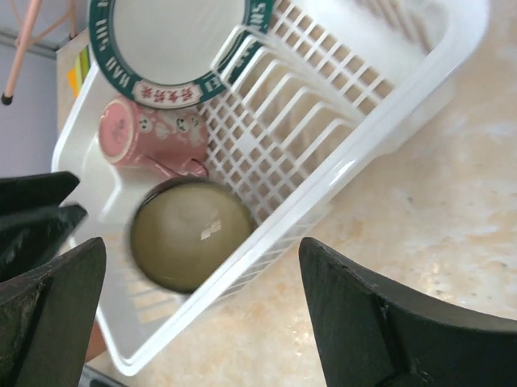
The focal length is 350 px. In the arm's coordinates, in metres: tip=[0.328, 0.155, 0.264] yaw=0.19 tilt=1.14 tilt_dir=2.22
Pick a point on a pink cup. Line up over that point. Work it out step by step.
Pink cup: at (150, 139)
Where the gripper would land: (387, 235)
Gap right in the image ≈ -0.215 m
Gap up in the image ≈ 0.106 m
Image right, in the arm's axes = (cos(yaw), sin(yaw)) = (cos(0.19), sin(0.19)) = (0.982, 0.189)
Image up, in the arm's axes = (-sin(yaw), cos(yaw)) = (-0.189, 0.982)
Move = gap right × image right + gap up × image up = -0.215 × (0.982, 0.189) + 0.106 × (-0.189, 0.982) = (-0.231, 0.063) m
Target = tip + move = (0.328, 0.155) + (-0.231, 0.063) = (0.097, 0.218) m
Length of the move = √((-0.231)² + 0.063²) = 0.239 m
Lined up before the move (within 0.02 m)? 0.239 ≥ 0.02, so no
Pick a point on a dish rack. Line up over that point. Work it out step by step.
Dish rack: at (341, 86)
Where the gripper would land: (387, 235)
Gap right in the image ≈ -0.034 m
Gap up in the image ≈ 0.150 m
Image right, in the arm's axes = (cos(yaw), sin(yaw)) = (cos(0.19), sin(0.19)) = (0.982, 0.189)
Image up, in the arm's axes = (-sin(yaw), cos(yaw)) = (-0.189, 0.982)
Move = gap right × image right + gap up × image up = -0.034 × (0.982, 0.189) + 0.150 × (-0.189, 0.982) = (-0.062, 0.141) m
Target = tip + move = (0.328, 0.155) + (-0.062, 0.141) = (0.266, 0.296) m
Length of the move = √((-0.062)² + 0.141²) = 0.154 m
Lined up before the move (within 0.02 m)? 0.154 ≥ 0.02, so no
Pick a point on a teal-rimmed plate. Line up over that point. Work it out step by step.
Teal-rimmed plate: at (157, 38)
Where the gripper would land: (387, 235)
Gap right in the image ≈ -0.179 m
Gap up in the image ≈ 0.206 m
Image right, in the arm's axes = (cos(yaw), sin(yaw)) = (cos(0.19), sin(0.19)) = (0.982, 0.189)
Image up, in the arm's axes = (-sin(yaw), cos(yaw)) = (-0.189, 0.982)
Move = gap right × image right + gap up × image up = -0.179 × (0.982, 0.189) + 0.206 × (-0.189, 0.982) = (-0.215, 0.168) m
Target = tip + move = (0.328, 0.155) + (-0.215, 0.168) = (0.113, 0.323) m
Length of the move = √((-0.215)² + 0.168²) = 0.273 m
Lined up before the move (within 0.02 m)? 0.273 ≥ 0.02, so no
